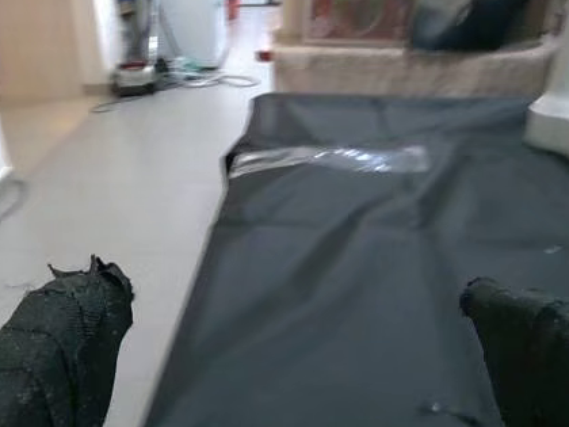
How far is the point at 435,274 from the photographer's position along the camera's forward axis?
341mm

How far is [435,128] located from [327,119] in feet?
0.382

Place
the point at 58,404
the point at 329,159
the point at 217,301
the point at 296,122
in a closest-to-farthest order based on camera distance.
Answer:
the point at 58,404
the point at 217,301
the point at 329,159
the point at 296,122

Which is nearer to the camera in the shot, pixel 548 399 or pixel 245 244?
pixel 548 399

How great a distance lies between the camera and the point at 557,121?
534 millimetres

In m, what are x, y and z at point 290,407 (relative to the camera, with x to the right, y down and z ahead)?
(0.003, 0.087, 0.247)

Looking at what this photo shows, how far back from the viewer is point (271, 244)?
1.214 feet

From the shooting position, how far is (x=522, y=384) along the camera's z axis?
86 millimetres

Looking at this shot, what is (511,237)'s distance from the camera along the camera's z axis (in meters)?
0.385

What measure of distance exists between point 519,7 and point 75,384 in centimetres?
111.0

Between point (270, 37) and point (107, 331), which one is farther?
point (270, 37)

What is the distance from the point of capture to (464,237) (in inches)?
15.10

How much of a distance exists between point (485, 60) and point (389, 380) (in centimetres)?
85.6

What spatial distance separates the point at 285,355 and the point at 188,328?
56 millimetres

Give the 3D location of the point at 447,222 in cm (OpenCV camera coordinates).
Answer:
(11.7, 0.7, 40.1)

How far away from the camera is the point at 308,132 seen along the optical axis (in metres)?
0.576

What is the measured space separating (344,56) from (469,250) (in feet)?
2.259

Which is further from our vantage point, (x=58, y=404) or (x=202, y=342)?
(x=202, y=342)

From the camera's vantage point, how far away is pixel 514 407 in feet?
0.289

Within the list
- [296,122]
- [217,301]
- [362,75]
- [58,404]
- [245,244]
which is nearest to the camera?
[58,404]

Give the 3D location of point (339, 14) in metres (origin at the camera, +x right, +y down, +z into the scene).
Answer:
(0.098, -0.357, 0.997)

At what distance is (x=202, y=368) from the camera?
268 mm

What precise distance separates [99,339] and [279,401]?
17.8 cm
